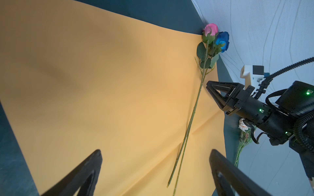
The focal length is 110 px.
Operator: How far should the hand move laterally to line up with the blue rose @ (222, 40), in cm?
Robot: right by 21.2 cm
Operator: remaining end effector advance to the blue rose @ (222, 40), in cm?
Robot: 31.3 cm
